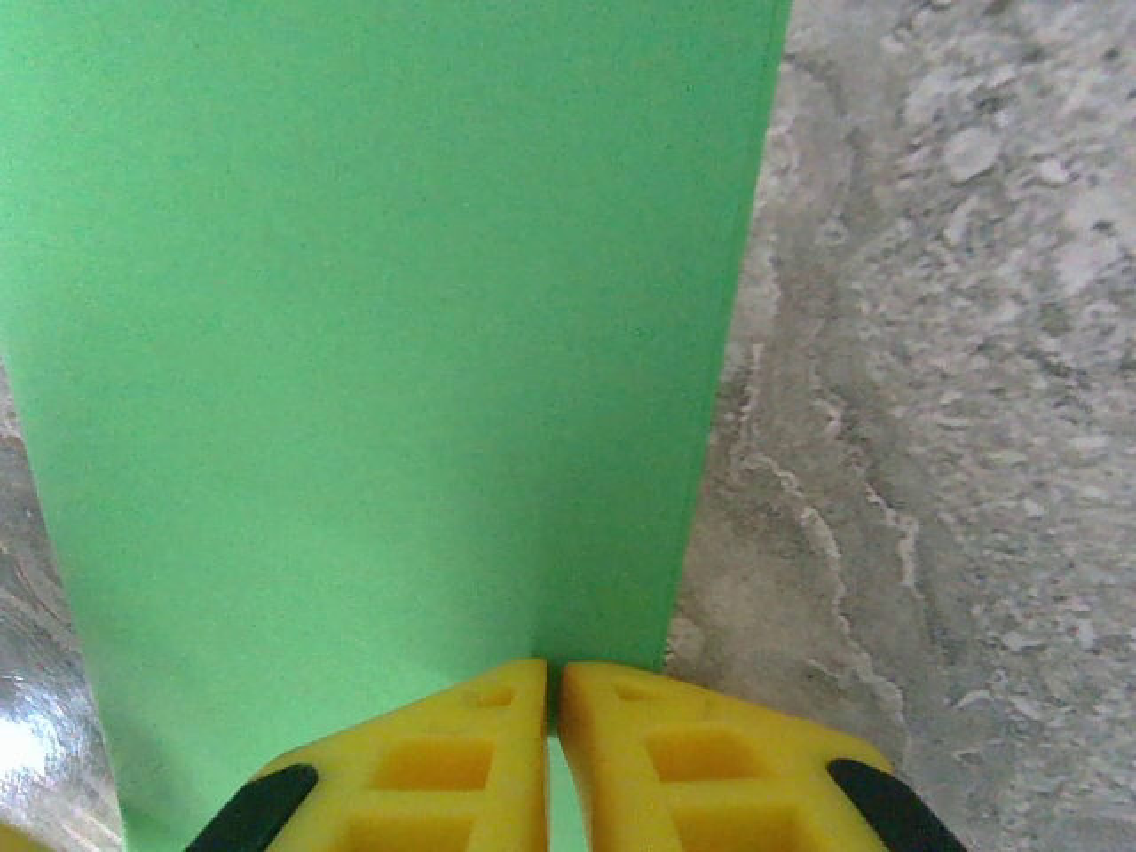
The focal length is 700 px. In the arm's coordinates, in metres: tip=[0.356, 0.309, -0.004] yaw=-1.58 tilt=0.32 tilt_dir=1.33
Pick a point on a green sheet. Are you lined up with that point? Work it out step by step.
Green sheet: at (368, 276)
Going straight down, the gripper lands at: (578, 689)
Offset right in the image ≈ -0.023 m
Offset up in the image ≈ 0.055 m
Image right, in the arm's axes = (cos(yaw), sin(yaw)) = (cos(-1.58), sin(-1.58)) = (-0.009, -1.000)
Image up, in the arm's axes = (-sin(yaw), cos(yaw)) = (1.000, -0.009)
Move = offset right × image right + offset up × image up = -0.023 × (-0.009, -1.000) + 0.055 × (1.000, -0.009) = (0.055, 0.023) m
New position = tip + move = (0.356, 0.309) + (0.055, 0.023) = (0.411, 0.332) m
Length of the move = √(0.055² + 0.023²) = 0.060 m
Lined up (within 0.02 m)? 0.060 ≥ 0.02, so no
